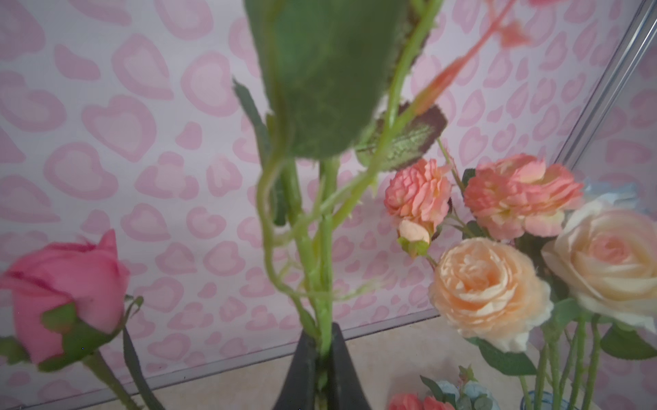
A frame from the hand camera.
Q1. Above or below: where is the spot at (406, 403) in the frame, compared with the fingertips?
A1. below

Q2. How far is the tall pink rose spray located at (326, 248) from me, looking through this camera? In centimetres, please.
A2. 8.2

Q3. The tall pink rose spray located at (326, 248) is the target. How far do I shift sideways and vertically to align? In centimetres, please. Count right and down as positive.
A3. [0.3, -3.7]

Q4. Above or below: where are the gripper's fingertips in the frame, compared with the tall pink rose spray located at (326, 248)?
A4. below

